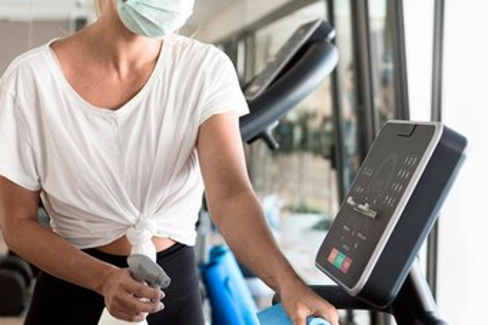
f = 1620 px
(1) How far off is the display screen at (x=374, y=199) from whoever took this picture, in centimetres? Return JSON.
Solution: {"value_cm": 309.4}
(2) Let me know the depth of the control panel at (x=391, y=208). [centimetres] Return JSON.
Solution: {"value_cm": 301.7}
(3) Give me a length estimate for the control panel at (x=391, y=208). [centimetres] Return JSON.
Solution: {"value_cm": 35.5}
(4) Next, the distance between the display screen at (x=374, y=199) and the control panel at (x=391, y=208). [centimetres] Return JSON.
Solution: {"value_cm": 8.5}
